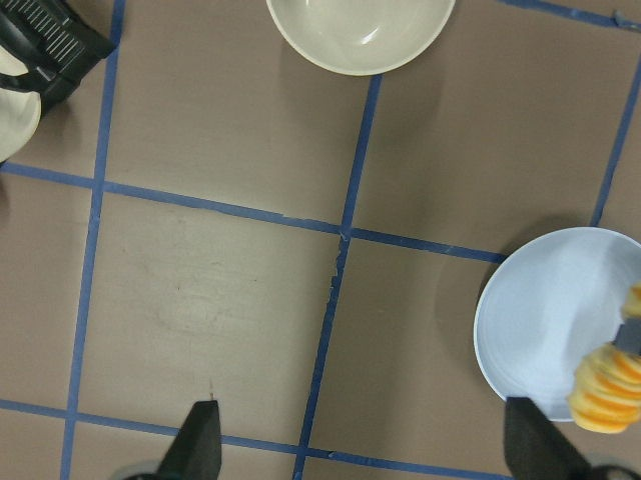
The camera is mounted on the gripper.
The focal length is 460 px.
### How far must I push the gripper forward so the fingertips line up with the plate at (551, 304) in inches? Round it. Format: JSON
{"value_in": 12}

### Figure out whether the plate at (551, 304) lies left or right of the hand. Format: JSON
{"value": "right"}

